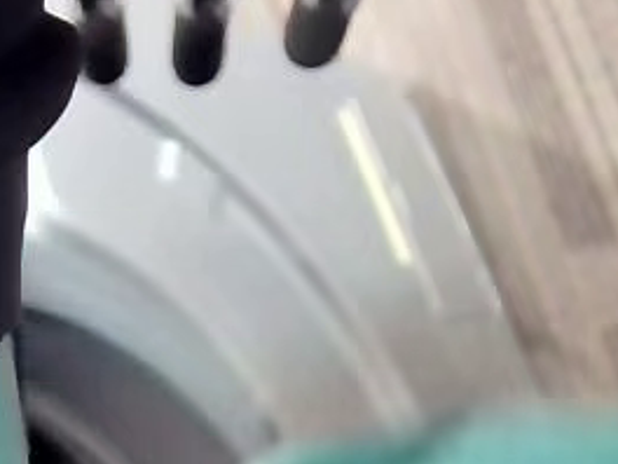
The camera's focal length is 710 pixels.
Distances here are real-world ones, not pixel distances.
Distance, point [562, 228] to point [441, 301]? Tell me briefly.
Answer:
13.9 cm or so.
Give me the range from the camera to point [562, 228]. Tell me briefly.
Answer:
It's roughly 51.1 cm from the lens.
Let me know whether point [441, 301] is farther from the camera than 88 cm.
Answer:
Nope.
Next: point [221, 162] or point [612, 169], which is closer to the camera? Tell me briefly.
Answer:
Should be point [221, 162].
